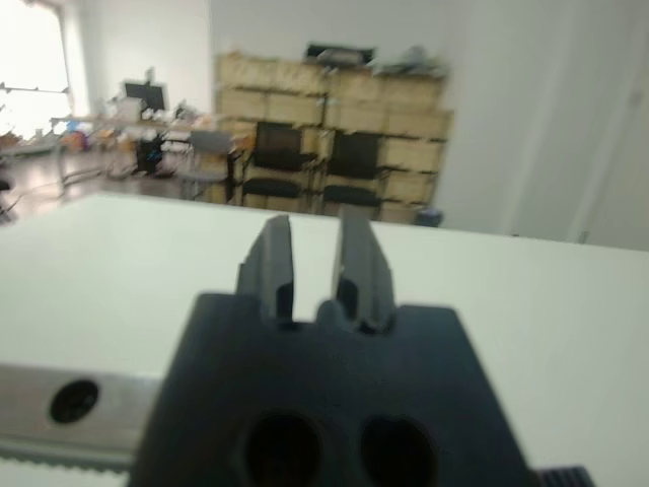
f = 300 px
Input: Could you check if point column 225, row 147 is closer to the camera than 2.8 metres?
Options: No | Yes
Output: Yes
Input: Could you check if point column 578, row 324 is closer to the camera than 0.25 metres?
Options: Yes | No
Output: No
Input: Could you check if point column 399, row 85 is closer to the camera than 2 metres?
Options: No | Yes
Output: No
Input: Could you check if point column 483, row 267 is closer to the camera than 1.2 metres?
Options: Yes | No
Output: Yes
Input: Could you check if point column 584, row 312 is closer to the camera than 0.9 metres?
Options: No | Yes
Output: Yes
